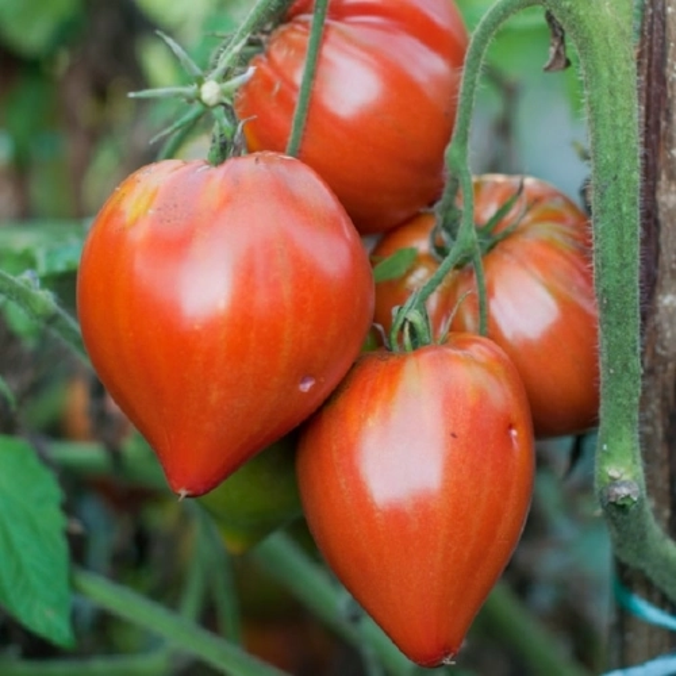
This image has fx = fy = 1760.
The width across the tomato calyx seen at x=204, y=102 works out to 0.04 metres.
The physical width of the heart-shaped tomato seen at x=221, y=307 comes out to 0.08 metres.
In the real scene, the tomato calyx seen at x=204, y=102 and the green leaf seen at x=395, y=265 are separated by 0.10 metres, point to point.
Comparing the green leaf seen at x=395, y=265 with the heart-shaped tomato seen at x=221, y=307, the nearer to the camera is the heart-shaped tomato.
